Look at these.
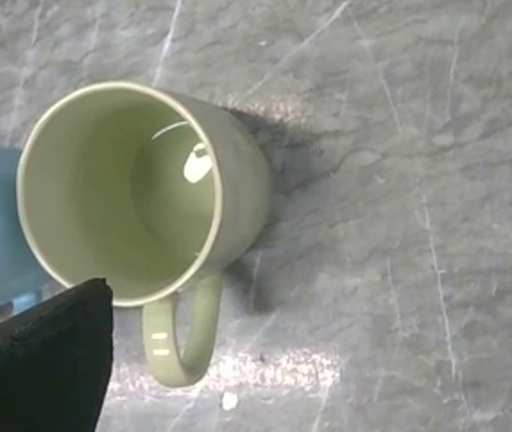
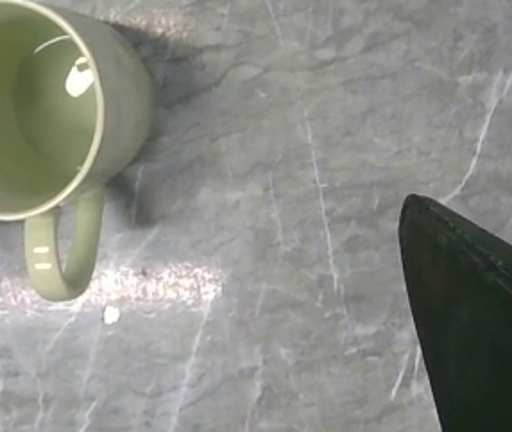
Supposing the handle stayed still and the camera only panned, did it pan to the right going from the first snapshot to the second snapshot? yes
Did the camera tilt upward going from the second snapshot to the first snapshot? yes
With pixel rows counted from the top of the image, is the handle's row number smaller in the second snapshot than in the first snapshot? yes
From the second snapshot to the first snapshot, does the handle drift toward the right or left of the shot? right
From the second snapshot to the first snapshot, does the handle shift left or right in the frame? right
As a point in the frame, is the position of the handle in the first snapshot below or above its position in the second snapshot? below
